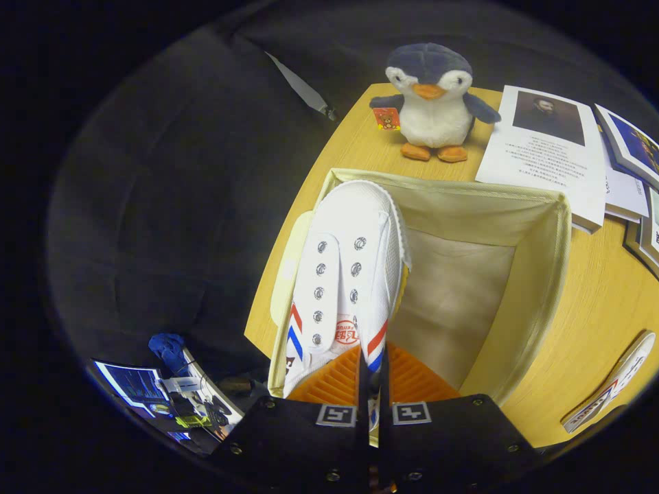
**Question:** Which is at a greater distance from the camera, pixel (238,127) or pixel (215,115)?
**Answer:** pixel (238,127)

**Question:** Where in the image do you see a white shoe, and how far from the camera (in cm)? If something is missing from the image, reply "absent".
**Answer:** (347,274), 13.4 cm

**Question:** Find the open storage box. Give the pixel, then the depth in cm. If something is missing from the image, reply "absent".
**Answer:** (556,274), 8.6 cm

